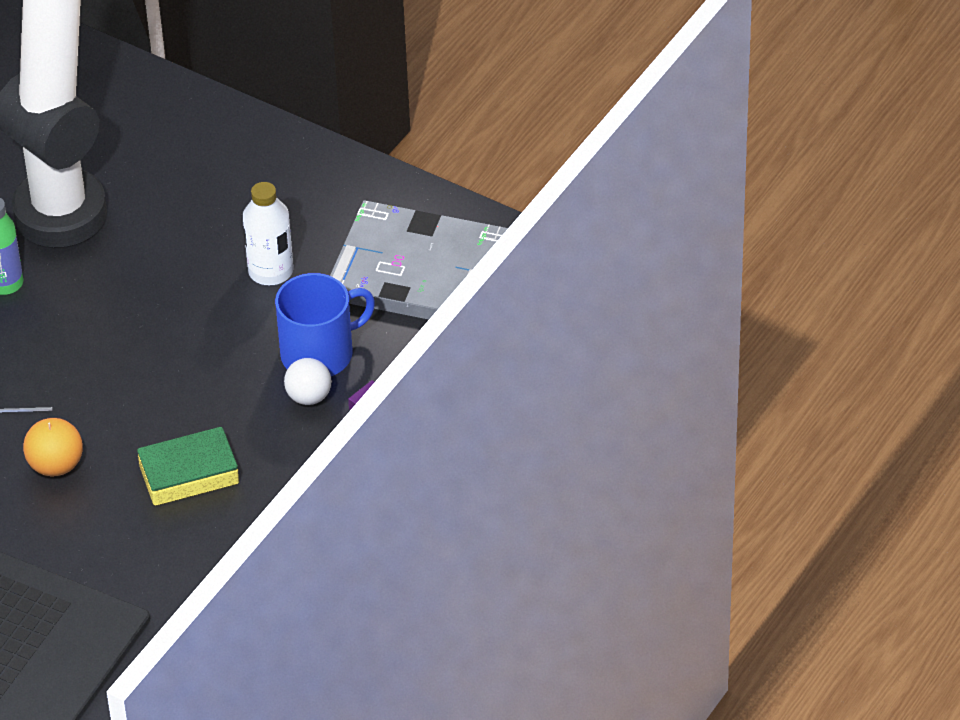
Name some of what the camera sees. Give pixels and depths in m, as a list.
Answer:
- bottle (267, 236): 4.770 m
- book (410, 257): 4.830 m

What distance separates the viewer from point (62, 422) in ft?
15.114

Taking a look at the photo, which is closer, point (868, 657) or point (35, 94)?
point (35, 94)

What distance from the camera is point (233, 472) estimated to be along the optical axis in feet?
15.075

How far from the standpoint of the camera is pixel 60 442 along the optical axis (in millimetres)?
4587

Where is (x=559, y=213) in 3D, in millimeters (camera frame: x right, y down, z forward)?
(86, -158, 4186)

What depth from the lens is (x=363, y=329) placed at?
15.679ft

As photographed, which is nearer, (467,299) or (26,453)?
(467,299)

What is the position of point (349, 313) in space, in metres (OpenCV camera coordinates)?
(-0.158, -0.056, 4.699)

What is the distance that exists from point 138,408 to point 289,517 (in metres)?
0.851

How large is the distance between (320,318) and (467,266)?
198 mm

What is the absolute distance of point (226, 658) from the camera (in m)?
3.885

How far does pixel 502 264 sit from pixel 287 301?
2.205ft

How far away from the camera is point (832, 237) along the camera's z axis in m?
5.964

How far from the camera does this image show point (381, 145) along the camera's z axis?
239.02 inches

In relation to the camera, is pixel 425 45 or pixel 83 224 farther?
pixel 425 45

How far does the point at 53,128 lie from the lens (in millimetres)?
4739

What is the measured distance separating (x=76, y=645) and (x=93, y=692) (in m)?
0.071
